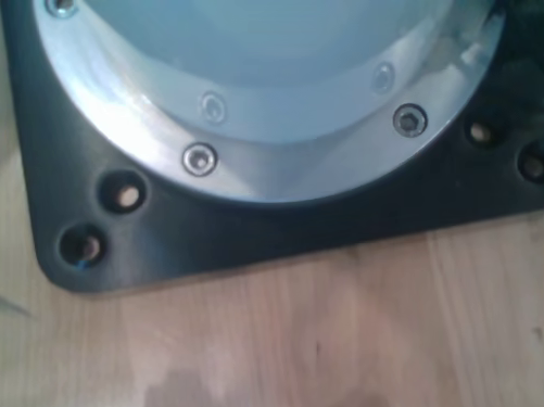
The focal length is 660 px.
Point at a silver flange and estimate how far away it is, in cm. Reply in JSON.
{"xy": [275, 98], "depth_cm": 11.4}
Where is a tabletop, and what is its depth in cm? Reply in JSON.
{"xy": [339, 359], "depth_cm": 17.9}
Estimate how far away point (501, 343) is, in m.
0.180
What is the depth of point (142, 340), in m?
0.178
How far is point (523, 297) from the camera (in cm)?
18.2
